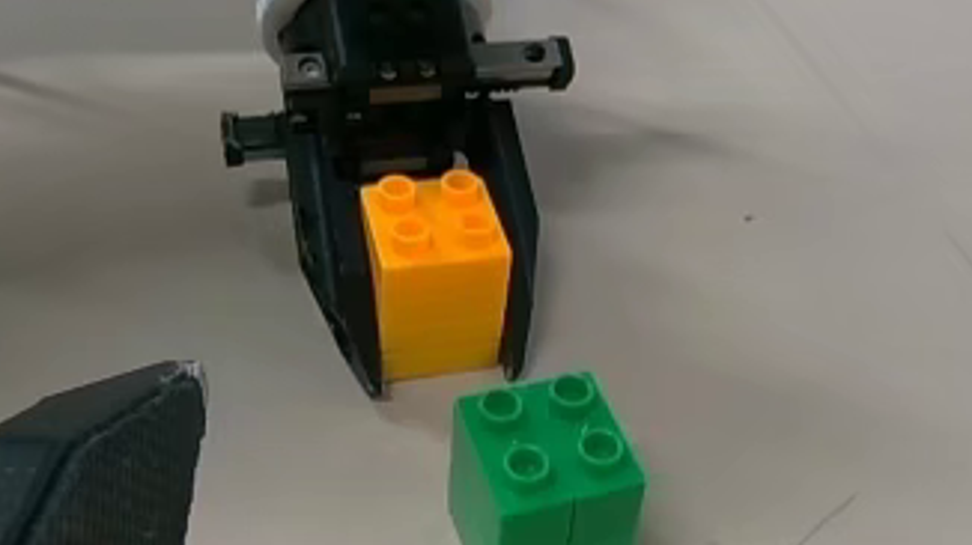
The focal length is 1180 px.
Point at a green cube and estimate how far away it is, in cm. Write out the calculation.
Position in the image: (550, 477)
Opposite edges: (455, 515), (639, 464)
Apparent size = sqrt((639 - 455)^2 + (515 - 464)^2) = 191 px
Actual size ≈ 3.9 cm
Distance = focal length * actual size / apparent size = 1180 * 3.9 / 191 = 24.1 cm
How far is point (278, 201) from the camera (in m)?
0.329
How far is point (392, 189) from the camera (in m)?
0.285
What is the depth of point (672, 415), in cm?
27.6
